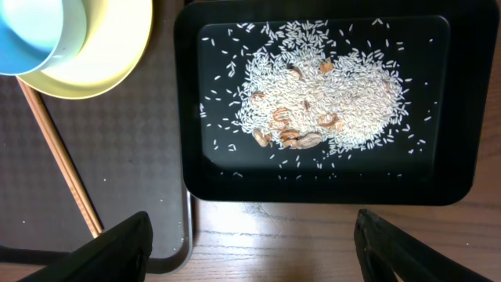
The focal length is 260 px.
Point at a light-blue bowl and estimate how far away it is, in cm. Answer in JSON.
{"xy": [42, 23], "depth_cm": 27.3}
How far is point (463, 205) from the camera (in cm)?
27.4
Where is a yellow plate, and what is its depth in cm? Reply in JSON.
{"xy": [86, 77], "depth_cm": 28.1}
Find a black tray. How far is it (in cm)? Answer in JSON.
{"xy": [439, 62], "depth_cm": 24.7}
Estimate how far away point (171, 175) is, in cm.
29.5
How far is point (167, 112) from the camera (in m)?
0.282
